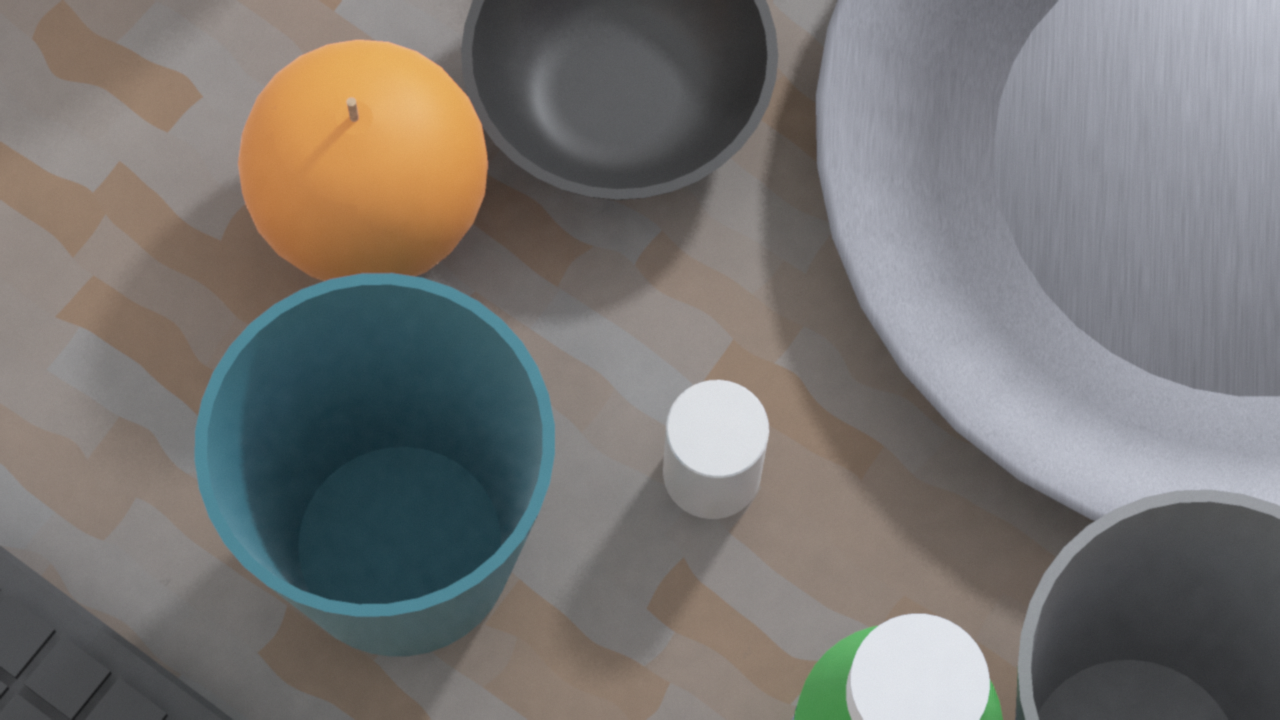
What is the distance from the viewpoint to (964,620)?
30.68 inches

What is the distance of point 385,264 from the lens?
2.527 feet

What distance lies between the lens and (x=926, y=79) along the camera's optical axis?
0.820m

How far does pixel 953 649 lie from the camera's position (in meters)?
0.625

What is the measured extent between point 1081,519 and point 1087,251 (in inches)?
3.05

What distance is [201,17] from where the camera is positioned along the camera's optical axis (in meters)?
0.836

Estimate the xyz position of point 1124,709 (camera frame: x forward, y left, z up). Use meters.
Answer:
(0.768, -0.129, -0.093)

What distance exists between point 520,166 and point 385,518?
10.3cm

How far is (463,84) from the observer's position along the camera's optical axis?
83.0 cm

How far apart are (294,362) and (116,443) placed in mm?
90

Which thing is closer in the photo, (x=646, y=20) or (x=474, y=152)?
(x=474, y=152)

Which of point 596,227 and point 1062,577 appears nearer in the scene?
point 1062,577

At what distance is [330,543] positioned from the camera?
0.780 meters

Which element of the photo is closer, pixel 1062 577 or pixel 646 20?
pixel 1062 577

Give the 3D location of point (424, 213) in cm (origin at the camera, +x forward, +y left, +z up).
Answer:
(76.4, 5.7, 3.9)

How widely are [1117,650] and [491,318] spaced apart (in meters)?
0.195

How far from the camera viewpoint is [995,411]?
779 millimetres

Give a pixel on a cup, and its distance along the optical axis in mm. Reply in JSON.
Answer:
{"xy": [378, 457], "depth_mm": 788}
